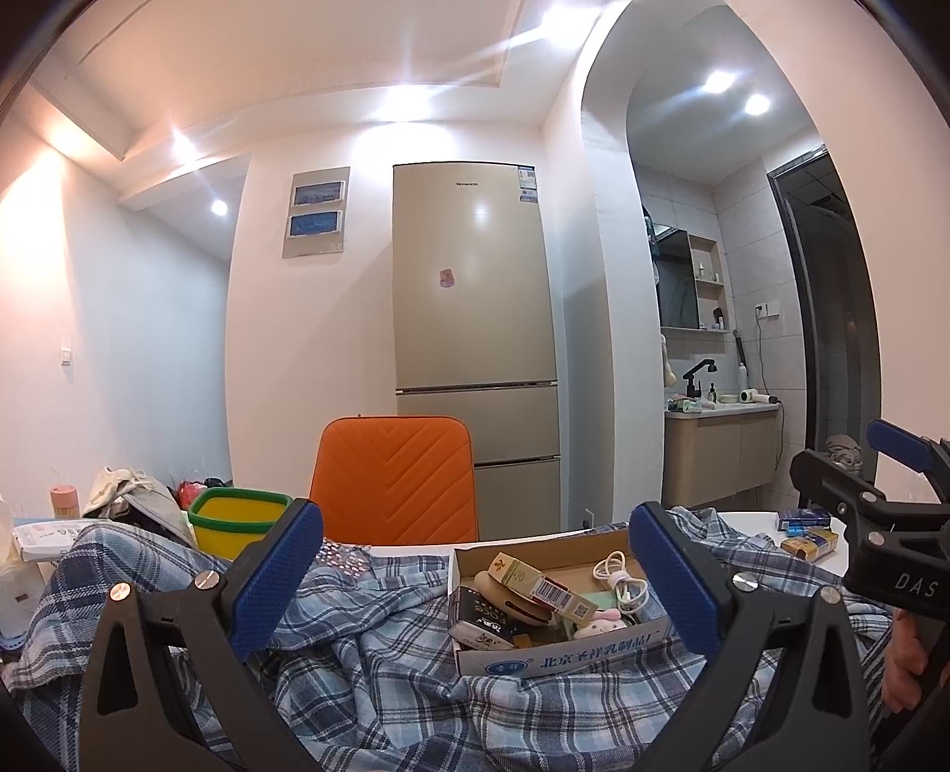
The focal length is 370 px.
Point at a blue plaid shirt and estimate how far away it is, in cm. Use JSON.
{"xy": [357, 665], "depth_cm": 21.1}
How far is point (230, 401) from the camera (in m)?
1.50
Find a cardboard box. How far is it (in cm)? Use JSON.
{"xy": [565, 559], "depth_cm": 40.2}
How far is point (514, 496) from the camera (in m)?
1.16
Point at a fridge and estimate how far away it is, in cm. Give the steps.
Location: (473, 322)
Endpoints: (395, 353), (554, 347)
Size in pixels = √((554 − 395)² + (353 − 347)²) = 159 px
Real size ≈ 50.9 cm
Distance = focal length × real size ÷ size in pixels = 370 × 50.9 ÷ 159 = 118.4 cm
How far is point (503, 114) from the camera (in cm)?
155.4
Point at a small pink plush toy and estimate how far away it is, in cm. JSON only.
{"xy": [608, 620], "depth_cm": 24.7}
